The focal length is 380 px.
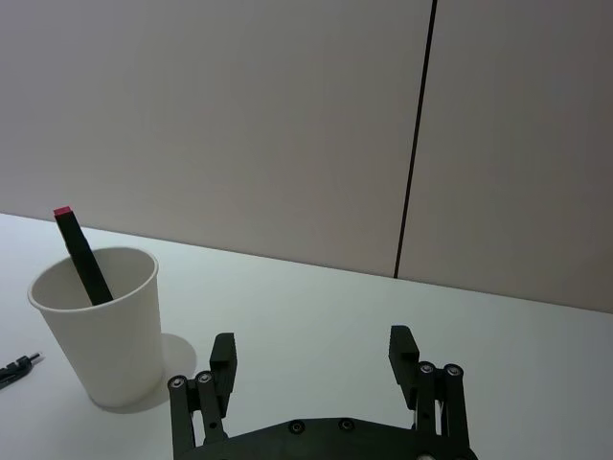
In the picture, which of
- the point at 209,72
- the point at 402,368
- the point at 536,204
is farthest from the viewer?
the point at 209,72

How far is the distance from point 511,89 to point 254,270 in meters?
0.348

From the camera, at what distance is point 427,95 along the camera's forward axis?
376 mm

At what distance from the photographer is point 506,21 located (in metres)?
0.329

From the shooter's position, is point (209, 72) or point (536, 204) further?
point (209, 72)

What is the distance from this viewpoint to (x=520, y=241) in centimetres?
41.5

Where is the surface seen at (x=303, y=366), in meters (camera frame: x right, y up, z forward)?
(-0.001, -0.128, 0.354)

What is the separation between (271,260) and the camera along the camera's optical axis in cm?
51.5

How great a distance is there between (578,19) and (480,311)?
292mm

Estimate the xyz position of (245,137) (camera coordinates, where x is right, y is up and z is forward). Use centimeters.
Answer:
(-7.0, 11.1, 45.2)

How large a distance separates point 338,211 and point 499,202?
7.01 inches

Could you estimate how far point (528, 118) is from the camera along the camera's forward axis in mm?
359

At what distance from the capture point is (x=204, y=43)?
41.4cm

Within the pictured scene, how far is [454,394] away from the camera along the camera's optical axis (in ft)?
0.440

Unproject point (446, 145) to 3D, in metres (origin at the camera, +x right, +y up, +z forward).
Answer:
(0.149, 0.089, 0.392)

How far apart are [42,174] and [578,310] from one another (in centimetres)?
74.3

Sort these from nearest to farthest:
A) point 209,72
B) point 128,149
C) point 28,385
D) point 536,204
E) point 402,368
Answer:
point 402,368, point 28,385, point 536,204, point 209,72, point 128,149

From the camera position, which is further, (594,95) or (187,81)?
(187,81)

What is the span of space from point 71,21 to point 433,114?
1.419ft

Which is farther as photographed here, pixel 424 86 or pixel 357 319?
pixel 357 319

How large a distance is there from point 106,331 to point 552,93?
16.65 inches

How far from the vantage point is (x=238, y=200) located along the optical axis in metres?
0.495

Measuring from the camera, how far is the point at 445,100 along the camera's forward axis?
14.70 inches
